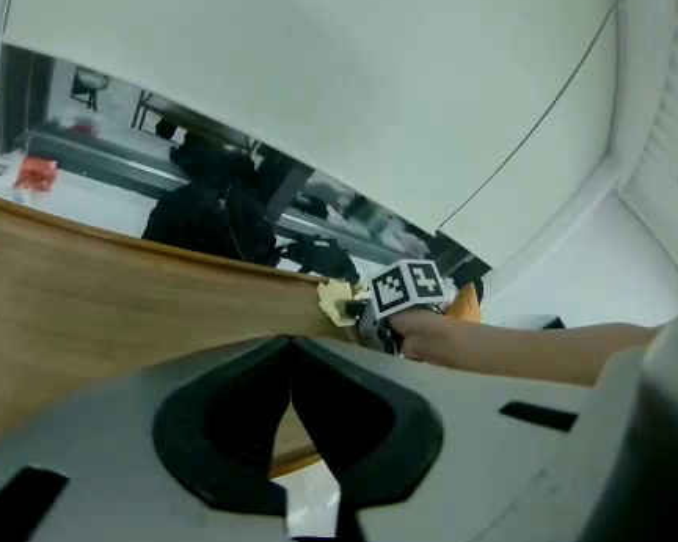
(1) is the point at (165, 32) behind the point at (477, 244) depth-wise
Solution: no
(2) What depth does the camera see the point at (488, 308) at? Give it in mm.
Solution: 2589
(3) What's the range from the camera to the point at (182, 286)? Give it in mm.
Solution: 269
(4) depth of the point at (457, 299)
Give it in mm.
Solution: 1258
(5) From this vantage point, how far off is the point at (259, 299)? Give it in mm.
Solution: 353
